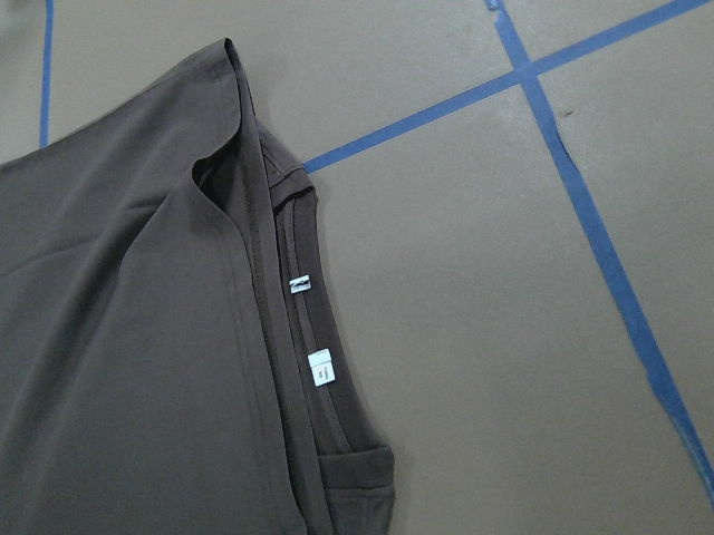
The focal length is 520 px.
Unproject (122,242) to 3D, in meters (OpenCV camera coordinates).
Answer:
(-0.179, -0.018, 0.391)

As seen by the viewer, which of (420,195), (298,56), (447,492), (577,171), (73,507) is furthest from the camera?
(298,56)

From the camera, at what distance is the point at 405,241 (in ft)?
1.002

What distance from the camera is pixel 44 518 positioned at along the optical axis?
33.8 cm

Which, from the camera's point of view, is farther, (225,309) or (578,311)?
(225,309)

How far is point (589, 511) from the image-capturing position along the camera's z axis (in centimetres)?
23.0

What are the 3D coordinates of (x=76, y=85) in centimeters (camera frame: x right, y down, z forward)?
(-26.4, -16.9, 48.2)

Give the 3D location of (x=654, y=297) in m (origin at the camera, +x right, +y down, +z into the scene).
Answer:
(0.142, 0.015, 0.247)

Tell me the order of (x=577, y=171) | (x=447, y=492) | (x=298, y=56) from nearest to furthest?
(x=447, y=492) < (x=577, y=171) < (x=298, y=56)

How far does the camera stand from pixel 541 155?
11.44 inches

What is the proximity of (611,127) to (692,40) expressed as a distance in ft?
0.211

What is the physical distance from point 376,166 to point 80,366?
25.2cm

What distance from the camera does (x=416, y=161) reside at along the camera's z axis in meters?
0.319

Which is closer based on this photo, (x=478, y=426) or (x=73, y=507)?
(x=478, y=426)

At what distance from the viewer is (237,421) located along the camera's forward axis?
30.7cm

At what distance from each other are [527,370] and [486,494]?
62mm

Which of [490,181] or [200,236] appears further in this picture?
[200,236]

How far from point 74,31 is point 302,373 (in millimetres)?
443

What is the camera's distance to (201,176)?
0.371 meters

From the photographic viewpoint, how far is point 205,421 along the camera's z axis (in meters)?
0.315

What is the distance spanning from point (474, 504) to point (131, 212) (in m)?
0.317

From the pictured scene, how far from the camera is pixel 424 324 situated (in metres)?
0.285

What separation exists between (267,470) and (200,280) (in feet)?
0.441
